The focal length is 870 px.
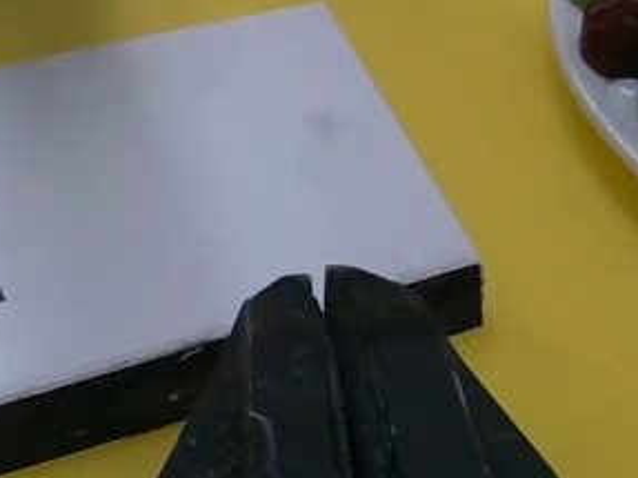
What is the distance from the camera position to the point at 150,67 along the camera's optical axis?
147mm

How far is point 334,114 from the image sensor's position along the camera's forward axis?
0.144 m

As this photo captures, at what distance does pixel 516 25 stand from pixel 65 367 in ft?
0.370

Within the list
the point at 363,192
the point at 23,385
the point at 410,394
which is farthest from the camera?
the point at 363,192

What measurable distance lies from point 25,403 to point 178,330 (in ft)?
0.071

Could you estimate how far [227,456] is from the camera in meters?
0.067

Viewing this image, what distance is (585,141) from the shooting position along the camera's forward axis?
15.9cm

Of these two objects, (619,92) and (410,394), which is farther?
(619,92)

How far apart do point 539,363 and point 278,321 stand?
0.062 metres

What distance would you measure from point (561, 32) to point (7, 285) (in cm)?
11.0

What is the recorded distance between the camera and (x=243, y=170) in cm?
13.5

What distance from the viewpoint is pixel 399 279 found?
0.412 ft

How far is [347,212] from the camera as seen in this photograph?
132mm

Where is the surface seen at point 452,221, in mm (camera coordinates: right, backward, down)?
(20, -133, -3)

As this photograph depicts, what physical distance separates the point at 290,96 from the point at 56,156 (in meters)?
0.039

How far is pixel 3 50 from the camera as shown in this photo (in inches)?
6.29

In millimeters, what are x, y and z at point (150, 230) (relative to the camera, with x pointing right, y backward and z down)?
(-25, -127, -1)

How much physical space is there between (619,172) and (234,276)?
73 mm

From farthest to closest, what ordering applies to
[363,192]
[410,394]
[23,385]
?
[363,192], [23,385], [410,394]

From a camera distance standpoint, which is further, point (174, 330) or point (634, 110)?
point (634, 110)

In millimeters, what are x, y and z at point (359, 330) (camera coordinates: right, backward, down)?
(3, -79, 8)

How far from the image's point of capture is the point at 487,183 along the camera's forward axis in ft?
0.496
